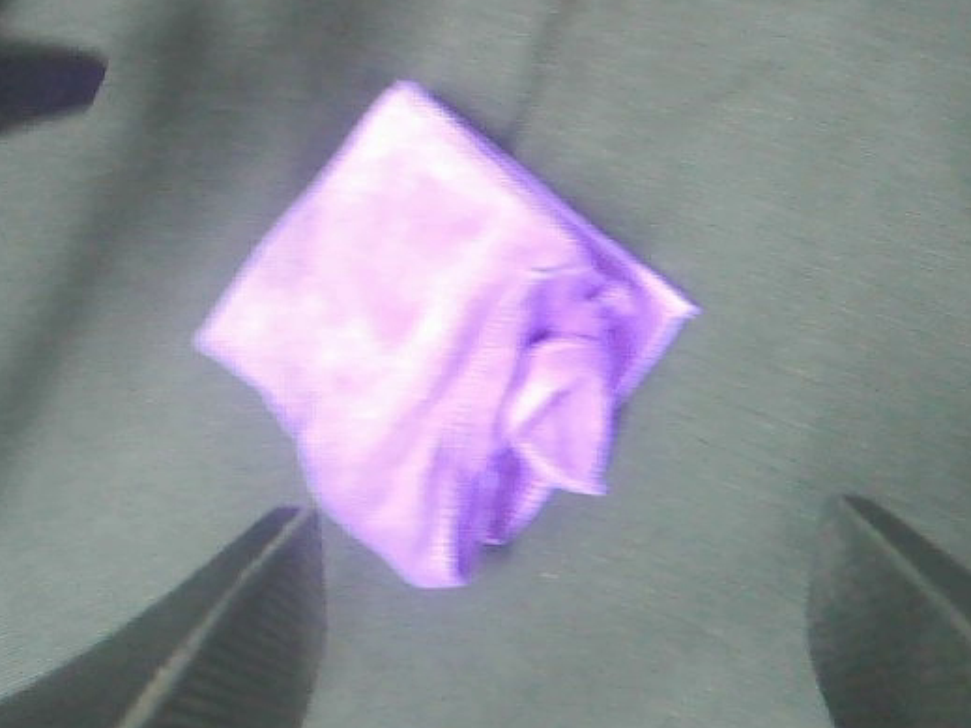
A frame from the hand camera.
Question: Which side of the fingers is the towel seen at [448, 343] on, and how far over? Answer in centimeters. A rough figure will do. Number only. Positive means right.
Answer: -4

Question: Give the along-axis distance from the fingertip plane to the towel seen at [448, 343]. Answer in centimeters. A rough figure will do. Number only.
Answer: 24

